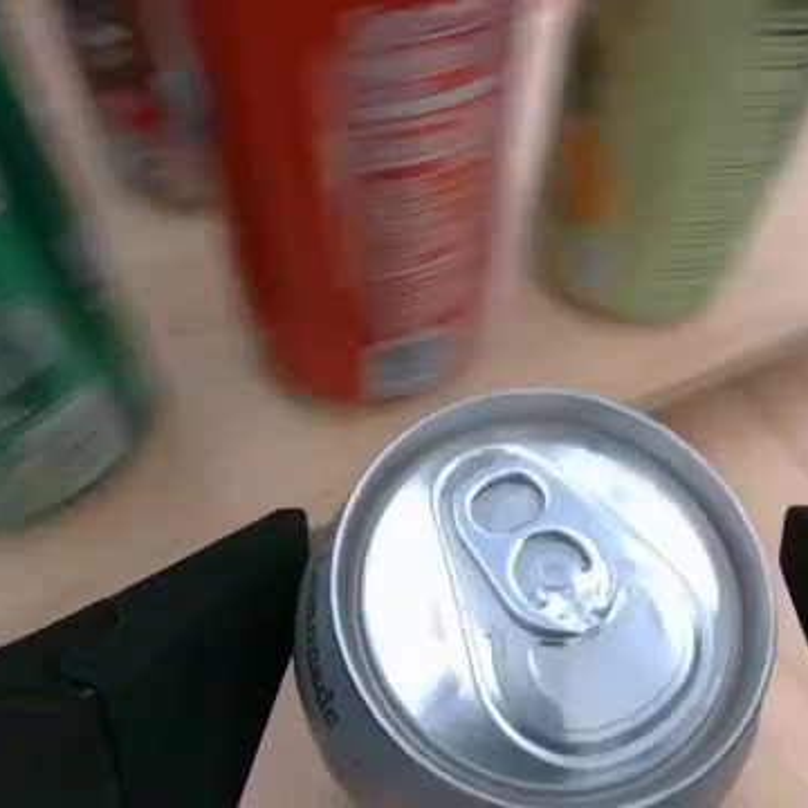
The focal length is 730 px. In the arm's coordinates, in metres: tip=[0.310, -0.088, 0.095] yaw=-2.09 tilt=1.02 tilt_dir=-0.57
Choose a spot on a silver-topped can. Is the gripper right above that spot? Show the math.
Silver-topped can: pixel (537, 595)
Spot straight below the gripper: (556, 533)
Offset right in the picture ≈ -0.005 m
Offset up in the picture ≈ -0.014 m
Picture right, in the arm's axes = (cos(yaw), sin(yaw)) = (cos(-2.09), sin(-2.09)) = (-0.496, -0.868)
Picture up, in the arm's axes = (-sin(yaw), cos(yaw)) = (0.868, -0.496)
Move = offset right × picture right + offset up × picture up = -0.005 × (-0.496, -0.868) + (-0.014) × (0.868, -0.496) = (-0.010, 0.011) m
New position = tip + move = (0.310, -0.088) + (-0.010, 0.011) = (0.300, -0.077) m
Distance to move = √((-0.010)² + 0.011²) = 0.015 m
Lined up (within 0.02 m)? 0.015 < 0.02, so yes
